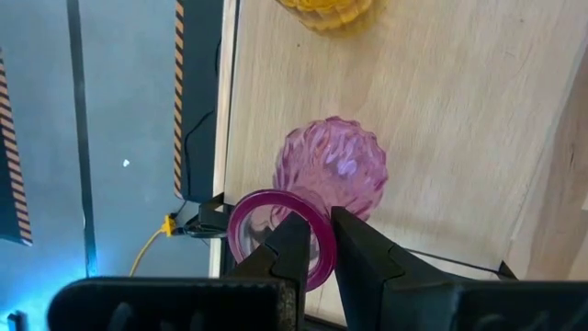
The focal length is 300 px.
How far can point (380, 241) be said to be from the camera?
76mm

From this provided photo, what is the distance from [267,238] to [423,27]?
157 mm

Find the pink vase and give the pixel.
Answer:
(333,165)

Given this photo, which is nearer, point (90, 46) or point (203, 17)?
point (203, 17)

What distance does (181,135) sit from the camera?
1.358 meters

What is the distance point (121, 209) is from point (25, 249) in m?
0.920

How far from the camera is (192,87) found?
1279 millimetres

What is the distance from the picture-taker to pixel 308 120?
19.9 centimetres

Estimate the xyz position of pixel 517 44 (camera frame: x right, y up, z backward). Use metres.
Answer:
(0.120, 0.066, -0.159)

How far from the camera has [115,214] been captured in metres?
1.615

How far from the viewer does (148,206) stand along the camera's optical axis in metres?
1.534

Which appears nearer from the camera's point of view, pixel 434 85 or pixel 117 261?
pixel 434 85

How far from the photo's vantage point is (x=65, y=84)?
4.890ft

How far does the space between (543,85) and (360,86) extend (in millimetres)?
98

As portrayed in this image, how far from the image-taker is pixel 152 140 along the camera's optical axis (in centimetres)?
143.0

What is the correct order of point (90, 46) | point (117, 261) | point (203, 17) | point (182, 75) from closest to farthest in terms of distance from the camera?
1. point (203, 17)
2. point (182, 75)
3. point (90, 46)
4. point (117, 261)

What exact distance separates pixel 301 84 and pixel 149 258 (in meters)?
1.728

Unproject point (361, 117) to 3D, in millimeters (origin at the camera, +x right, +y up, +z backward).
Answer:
(41, 32, -189)
